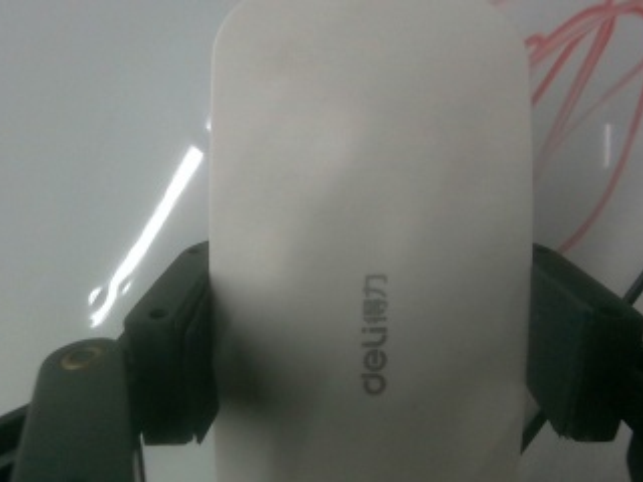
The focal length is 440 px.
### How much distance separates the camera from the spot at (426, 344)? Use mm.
82 mm.

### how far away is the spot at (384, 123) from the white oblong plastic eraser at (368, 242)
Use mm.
22 mm.

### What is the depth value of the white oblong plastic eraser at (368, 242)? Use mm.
81 mm.

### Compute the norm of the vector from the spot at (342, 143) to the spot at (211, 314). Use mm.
40 mm.

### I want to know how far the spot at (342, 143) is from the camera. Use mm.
81 mm.

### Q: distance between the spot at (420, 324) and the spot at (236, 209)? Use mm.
41 mm.

